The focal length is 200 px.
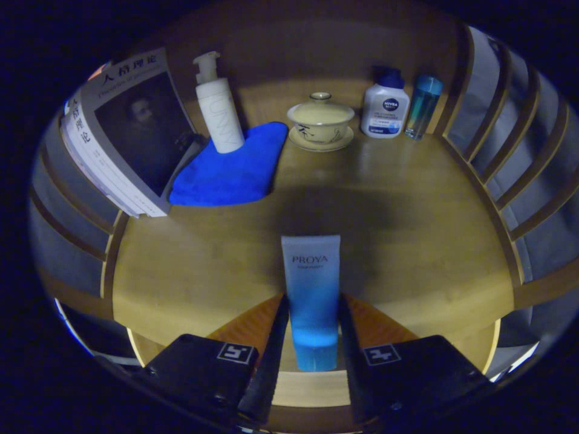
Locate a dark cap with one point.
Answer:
(391, 78)

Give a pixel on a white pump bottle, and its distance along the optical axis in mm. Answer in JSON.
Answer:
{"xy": [218, 111], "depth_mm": 207}

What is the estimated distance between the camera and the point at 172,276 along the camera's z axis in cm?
17.2

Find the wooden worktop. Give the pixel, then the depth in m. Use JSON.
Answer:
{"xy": [411, 241], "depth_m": 0.156}

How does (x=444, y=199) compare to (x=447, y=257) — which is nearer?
(x=447, y=257)

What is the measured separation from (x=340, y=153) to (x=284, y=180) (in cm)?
8.9

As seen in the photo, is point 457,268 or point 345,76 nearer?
point 457,268

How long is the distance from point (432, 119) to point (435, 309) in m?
0.32

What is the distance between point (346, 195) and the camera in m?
0.20

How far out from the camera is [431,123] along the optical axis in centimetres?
22.6

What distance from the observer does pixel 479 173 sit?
0.515 ft

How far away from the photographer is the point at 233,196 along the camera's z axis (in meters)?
0.21

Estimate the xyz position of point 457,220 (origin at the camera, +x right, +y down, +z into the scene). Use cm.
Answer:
(18.4, 0.3, 15.7)

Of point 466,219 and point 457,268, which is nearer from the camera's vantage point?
point 457,268

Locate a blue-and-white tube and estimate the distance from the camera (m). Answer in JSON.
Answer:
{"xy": [311, 295], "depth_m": 0.117}

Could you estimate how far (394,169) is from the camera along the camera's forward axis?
211mm

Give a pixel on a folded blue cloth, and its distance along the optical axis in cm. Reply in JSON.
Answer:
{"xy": [230, 171], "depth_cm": 21.6}

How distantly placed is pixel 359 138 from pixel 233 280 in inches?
10.52

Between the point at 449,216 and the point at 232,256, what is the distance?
23.4cm

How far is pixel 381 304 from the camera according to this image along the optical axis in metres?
0.13

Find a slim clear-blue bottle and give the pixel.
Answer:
(422, 107)

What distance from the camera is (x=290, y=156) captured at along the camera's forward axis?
0.812ft

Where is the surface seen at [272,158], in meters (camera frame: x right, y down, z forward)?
(-0.023, -0.083, 0.232)
